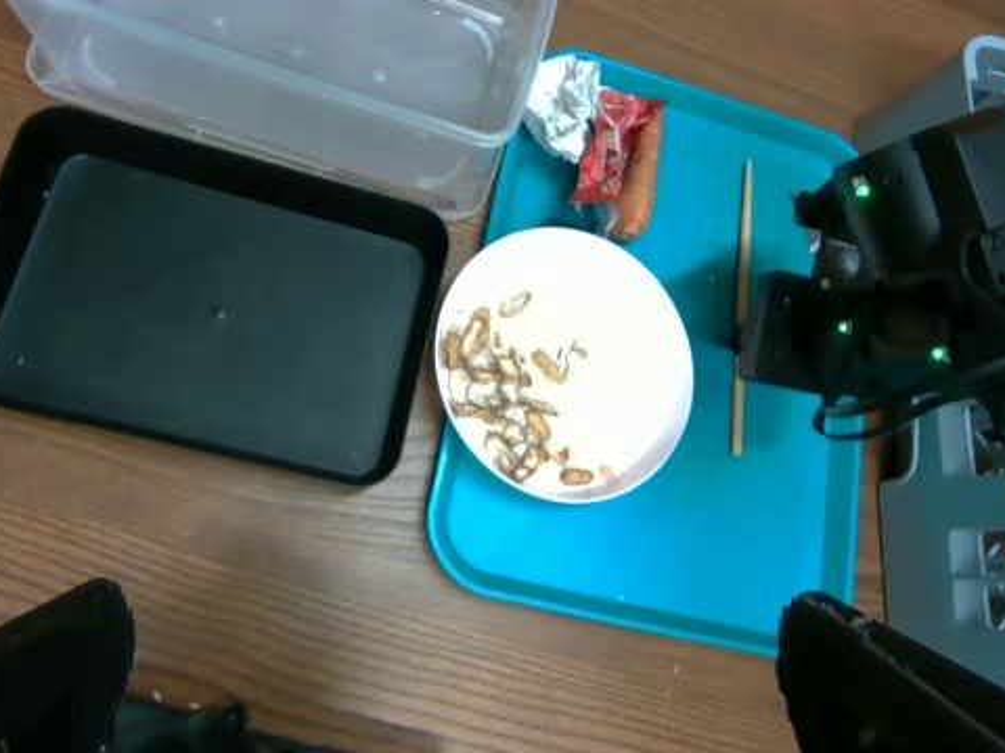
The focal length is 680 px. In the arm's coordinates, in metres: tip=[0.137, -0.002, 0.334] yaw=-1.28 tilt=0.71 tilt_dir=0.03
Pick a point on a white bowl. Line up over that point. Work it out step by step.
White bowl: at (604, 306)
Spot straight below the gripper: (338, 553)
Gap right in the image ≈ 0.175 m
Gap up in the image ≈ 0.169 m
Image right, in the arm's axes = (cos(yaw), sin(yaw)) = (cos(-1.28), sin(-1.28)) = (0.287, -0.958)
Image up, in the arm's axes = (-sin(yaw), cos(yaw)) = (0.958, 0.287)
Move = gap right × image right + gap up × image up = 0.175 × (0.287, -0.958) + 0.169 × (0.958, 0.287) = (0.212, -0.119) m
Goal = tip + move = (0.137, -0.002) + (0.212, -0.119) = (0.349, -0.121) m
Distance to move = √(0.212² + (-0.119)²) = 0.243 m
Already lined up (within 0.02 m)? 0.243 ≥ 0.02, so no
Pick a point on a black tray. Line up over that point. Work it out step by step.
Black tray: at (193, 293)
Spot straight below the gripper: (338, 553)
Gap right in the image ≈ -0.100 m
Gap up in the image ≈ 0.164 m
Image right, in the arm's axes = (cos(yaw), sin(yaw)) = (cos(-1.28), sin(-1.28)) = (0.287, -0.958)
Image up, in the arm's axes = (-sin(yaw), cos(yaw)) = (0.958, 0.287)
Move = gap right × image right + gap up × image up = -0.100 × (0.287, -0.958) + 0.164 × (0.958, 0.287) = (0.128, 0.143) m
Goal = tip + move = (0.137, -0.002) + (0.128, 0.143) = (0.265, 0.141) m
Distance to move = √(0.128² + 0.143²) = 0.192 m
Already lined up (within 0.02 m)? 0.192 ≥ 0.02, so no
